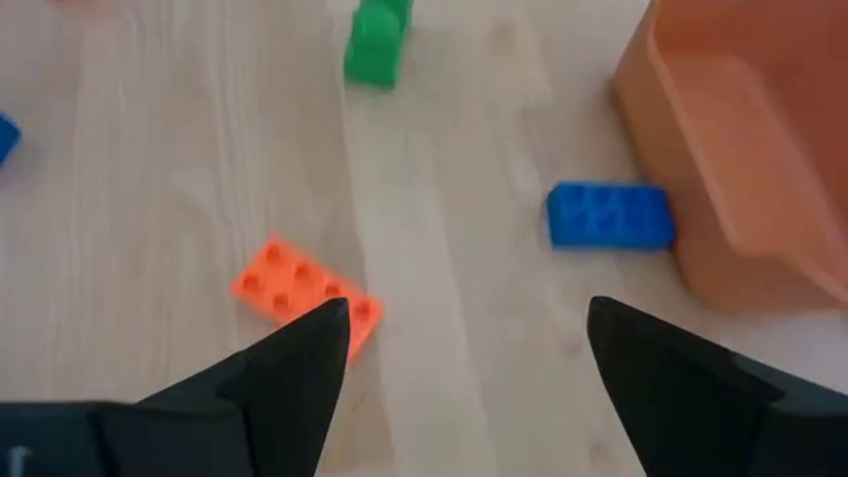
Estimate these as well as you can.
alignment move for the orange bin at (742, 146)?
[a] right 20 centimetres; up 2 centimetres
[b] left 20 centimetres; up 2 centimetres
a
Does the ray from the fingers go within 4 centimetres of the blue block?
[a] No
[b] Yes
a
How far is the blue block in front of your fingers, counting only the gripper's forward direction?
[a] 12 centimetres
[b] 6 centimetres
a
Could you estimate how far the orange bin is from the camera?
[a] 19 centimetres
[b] 28 centimetres
b
